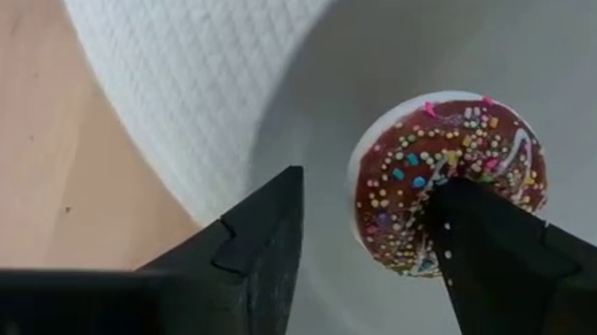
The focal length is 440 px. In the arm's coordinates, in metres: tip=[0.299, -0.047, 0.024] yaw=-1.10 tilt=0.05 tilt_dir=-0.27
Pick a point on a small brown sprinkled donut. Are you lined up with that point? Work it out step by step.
Small brown sprinkled donut: at (400, 175)
Where the gripper would land: (357, 185)
Gap right in the image ~ 0.008 m
Gap up in the image ~ 0.008 m
Image right, in the arm's axes = (cos(yaw), sin(yaw)) = (cos(-1.10), sin(-1.10)) = (0.454, -0.891)
Image up, in the arm's axes = (-sin(yaw), cos(yaw)) = (0.891, 0.454)
Move = gap right * image right + gap up * image up = 0.008 * (0.454, -0.891) + 0.008 * (0.891, 0.454) = (0.011, -0.003) m
New position = tip + move = (0.299, -0.047) + (0.011, -0.003) = (0.310, -0.050) m
Length of the move = sqrt(0.011**2 + (-0.003)**2) = 0.011 m
Lined up (within 0.02 m)? 0.011 < 0.02, so yes
